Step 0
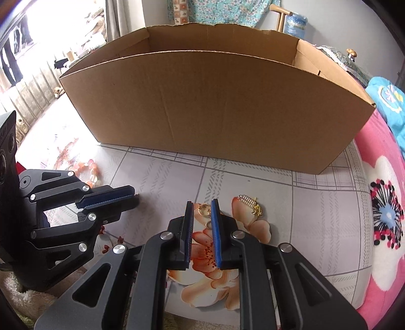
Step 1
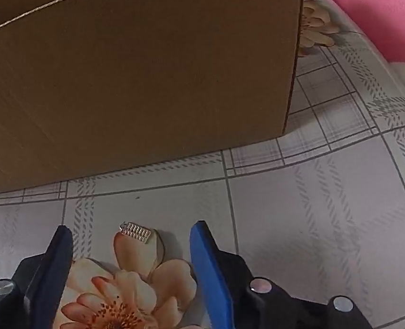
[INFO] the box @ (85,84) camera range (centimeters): 10.9
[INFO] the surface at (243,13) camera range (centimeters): 9.8
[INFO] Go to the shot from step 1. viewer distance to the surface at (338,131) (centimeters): 16.2
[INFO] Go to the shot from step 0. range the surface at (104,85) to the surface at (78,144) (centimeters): 15.0
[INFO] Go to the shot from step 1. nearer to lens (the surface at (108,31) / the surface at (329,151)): surface at (108,31)
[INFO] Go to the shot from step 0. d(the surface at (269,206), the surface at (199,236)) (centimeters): 7.3
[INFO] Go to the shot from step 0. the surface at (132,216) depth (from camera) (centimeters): 13.7
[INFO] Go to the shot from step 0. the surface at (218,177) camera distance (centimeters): 15.6
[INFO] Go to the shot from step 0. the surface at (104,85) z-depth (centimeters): 9.6
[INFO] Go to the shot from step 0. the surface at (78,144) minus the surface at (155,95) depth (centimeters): 8.5
